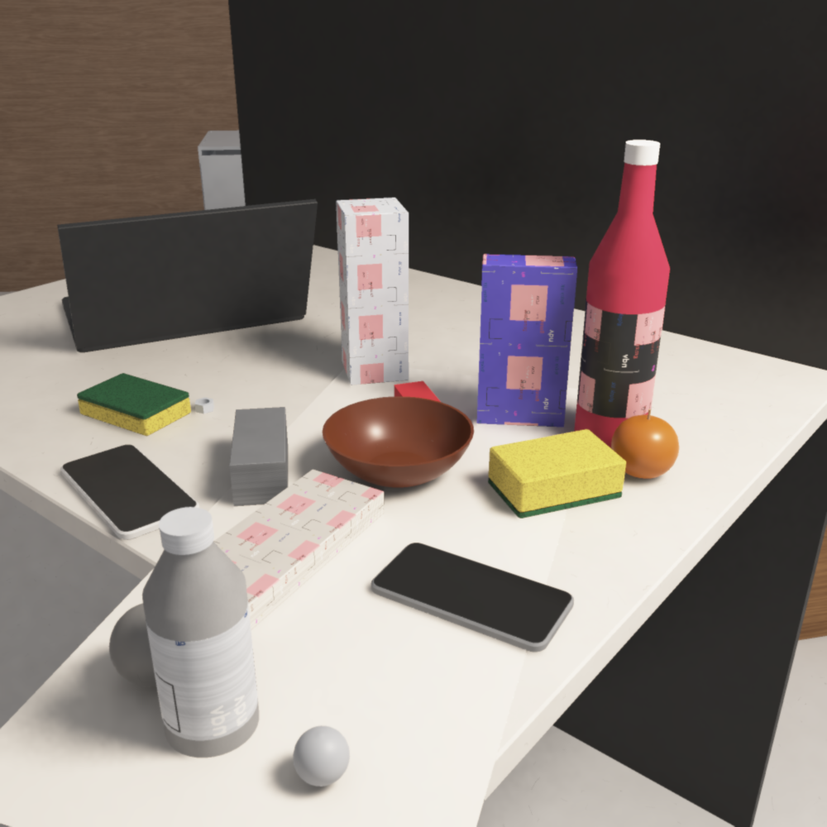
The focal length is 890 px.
Compute the norm of the vector from the box at (374, 289) to the surface at (390, 298). In centimetres, please. 2.3 cm
I want to know how far the nut at (204, 405) is from the camera. In centimetres, please. 98.7 cm
Which has more distance from the camera: the surface at (552, 590) or the block at (259, 456)? the block at (259, 456)
Length of the straight line joining the block at (259, 456) and the nut at (204, 405)? In centimetres, please. 20.2 cm
distance camera the box at (374, 289)
In centimetres, please. 101.1 cm
What is the distance between the surface at (68, 274) and the surface at (273, 239), measured point to point? In centimetres, please. 25.0 cm
Can you estimate how far the surface at (756, 9) is from the surface at (73, 469)? In centimetres, please. 89.4 cm
